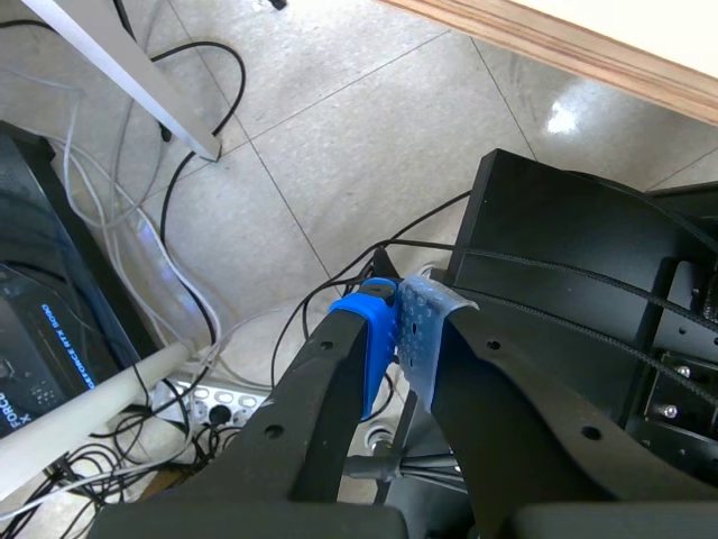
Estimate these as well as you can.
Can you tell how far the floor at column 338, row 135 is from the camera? I'd estimate 80.0 centimeters.
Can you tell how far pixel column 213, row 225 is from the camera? I'd estimate 79.1 centimeters.
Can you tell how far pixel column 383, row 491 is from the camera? I'd estimate 34.0 centimeters.
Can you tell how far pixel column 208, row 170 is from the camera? I'd estimate 78.5 centimeters.
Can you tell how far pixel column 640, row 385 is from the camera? I'd estimate 33.1 centimeters.
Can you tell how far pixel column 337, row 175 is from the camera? I'd estimate 80.3 centimeters.
